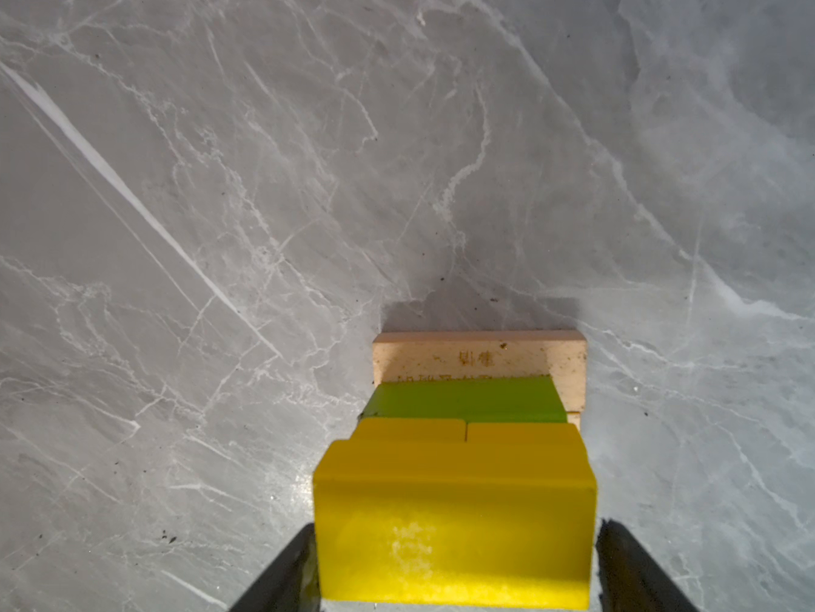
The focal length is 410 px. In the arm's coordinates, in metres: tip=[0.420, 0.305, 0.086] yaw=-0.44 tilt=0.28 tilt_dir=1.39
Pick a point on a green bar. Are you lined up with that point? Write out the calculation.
Green bar: at (478, 399)
Where the gripper would land: (459, 545)
Error right in the image ≈ 0.003 m
Error up in the image ≈ 0.018 m
Image right, in the arm's axes = (cos(yaw), sin(yaw)) = (cos(-0.44), sin(-0.44)) = (0.905, -0.426)
Image up, in the arm's axes = (-sin(yaw), cos(yaw)) = (0.426, 0.905)
Move = error right × image right + error up × image up = 0.003 × (0.905, -0.426) + 0.018 × (0.426, 0.905) = (0.010, 0.015) m
Goal = tip + move = (0.420, 0.305) + (0.010, 0.015) = (0.430, 0.320) m
Distance to move = √(0.010² + 0.015²) = 0.018 m
Lined up (within 0.02 m)? 0.018 < 0.02, so yes
